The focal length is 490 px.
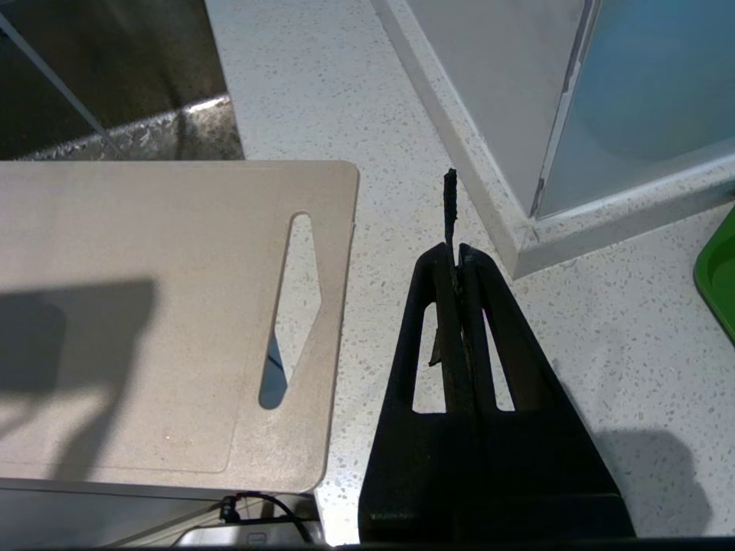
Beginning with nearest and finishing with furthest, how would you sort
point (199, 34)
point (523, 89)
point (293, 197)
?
point (523, 89), point (293, 197), point (199, 34)

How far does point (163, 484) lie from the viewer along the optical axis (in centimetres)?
33.2

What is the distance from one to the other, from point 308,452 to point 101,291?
0.222 m

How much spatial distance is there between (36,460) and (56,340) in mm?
92

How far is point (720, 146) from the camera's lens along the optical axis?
0.331m

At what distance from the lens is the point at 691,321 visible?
0.363 metres

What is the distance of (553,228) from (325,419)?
0.707 feet

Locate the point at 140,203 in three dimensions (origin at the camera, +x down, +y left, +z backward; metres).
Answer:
(-0.064, 0.201, -0.454)

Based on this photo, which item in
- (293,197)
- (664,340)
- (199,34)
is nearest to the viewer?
(664,340)

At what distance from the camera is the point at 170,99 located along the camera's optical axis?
79.5 centimetres

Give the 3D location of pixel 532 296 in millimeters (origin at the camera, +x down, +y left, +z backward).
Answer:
(17, -132, -383)

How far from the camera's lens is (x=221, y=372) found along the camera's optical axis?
374 mm

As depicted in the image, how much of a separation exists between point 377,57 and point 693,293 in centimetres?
37.3

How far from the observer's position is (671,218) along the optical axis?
0.384 m

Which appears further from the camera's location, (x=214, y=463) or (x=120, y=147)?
(x=120, y=147)

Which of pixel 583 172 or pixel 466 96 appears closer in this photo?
pixel 583 172

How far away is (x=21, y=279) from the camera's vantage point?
1.407 feet

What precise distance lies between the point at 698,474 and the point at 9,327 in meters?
0.528

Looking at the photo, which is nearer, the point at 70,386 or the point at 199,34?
the point at 70,386

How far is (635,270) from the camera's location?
0.384 m

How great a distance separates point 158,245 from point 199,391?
0.459ft

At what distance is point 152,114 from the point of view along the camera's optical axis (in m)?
0.807

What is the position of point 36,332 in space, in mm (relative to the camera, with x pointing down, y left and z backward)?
(45, 259, -404)
